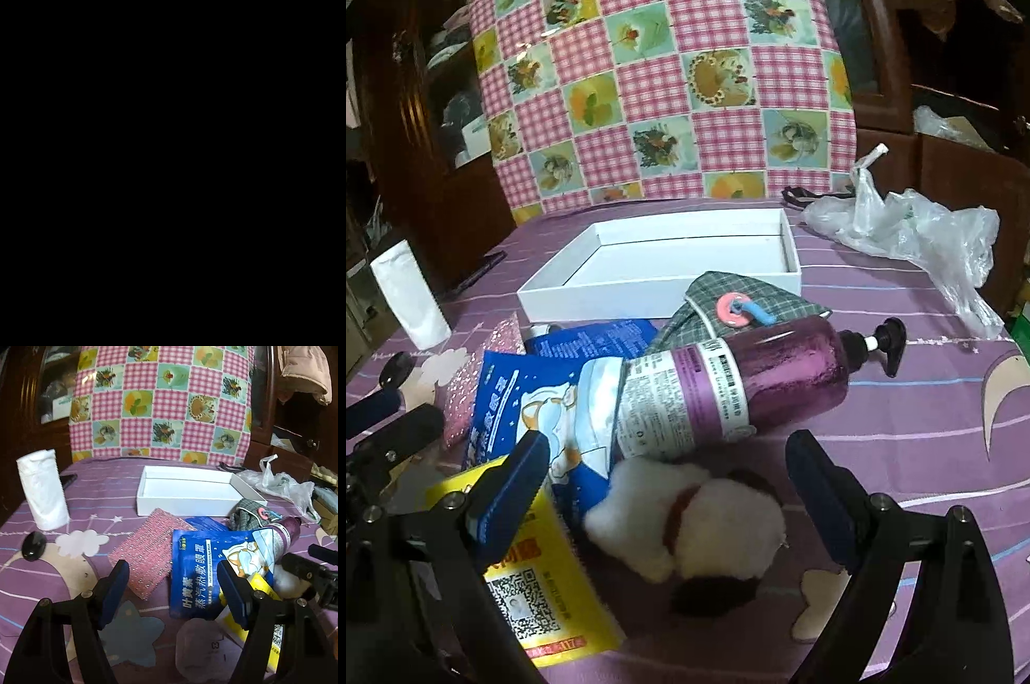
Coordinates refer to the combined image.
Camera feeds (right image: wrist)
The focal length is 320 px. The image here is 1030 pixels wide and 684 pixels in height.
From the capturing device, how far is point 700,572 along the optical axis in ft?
0.319

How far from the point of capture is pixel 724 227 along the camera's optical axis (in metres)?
0.406

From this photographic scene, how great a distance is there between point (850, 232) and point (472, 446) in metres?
0.405

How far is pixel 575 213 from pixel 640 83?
32.1cm

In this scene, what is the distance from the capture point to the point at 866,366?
0.204 metres

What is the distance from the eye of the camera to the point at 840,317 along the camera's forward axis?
24.9 centimetres

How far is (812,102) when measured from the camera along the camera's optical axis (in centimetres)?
41.6

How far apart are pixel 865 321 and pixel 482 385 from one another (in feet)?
0.966

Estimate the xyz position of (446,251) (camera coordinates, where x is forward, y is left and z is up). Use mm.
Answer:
(800, 774, 302)

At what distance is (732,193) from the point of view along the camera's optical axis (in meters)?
0.580

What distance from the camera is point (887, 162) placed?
18.04 inches

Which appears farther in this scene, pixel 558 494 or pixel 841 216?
pixel 841 216

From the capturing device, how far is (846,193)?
52.8 centimetres

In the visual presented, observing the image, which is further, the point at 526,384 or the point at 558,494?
the point at 526,384

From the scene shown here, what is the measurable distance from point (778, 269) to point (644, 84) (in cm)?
44.5

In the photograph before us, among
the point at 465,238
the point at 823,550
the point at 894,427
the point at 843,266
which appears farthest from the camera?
the point at 465,238

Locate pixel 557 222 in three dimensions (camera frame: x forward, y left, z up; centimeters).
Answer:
(63.7, 28.4, 26.6)
